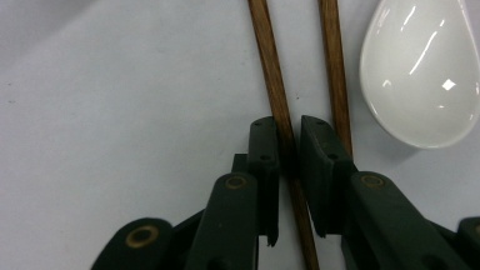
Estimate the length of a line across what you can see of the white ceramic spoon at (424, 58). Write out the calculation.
Physical span: about 4.1 cm
Edges: (361, 58), (478, 58)
Span in the image = 478 - 361 = 117 px
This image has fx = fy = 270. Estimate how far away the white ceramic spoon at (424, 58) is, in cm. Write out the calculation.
Depth = focal length * physical span / span in the image = 270 * 4.1 / 117 = 9.5 cm
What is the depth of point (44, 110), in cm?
10.8
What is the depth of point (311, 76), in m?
0.11
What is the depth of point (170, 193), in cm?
11.1
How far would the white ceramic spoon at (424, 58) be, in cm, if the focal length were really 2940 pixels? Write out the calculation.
Depth = focal length * physical span / span in the image = 2940 * 4.1 / 117 = 103.0 cm
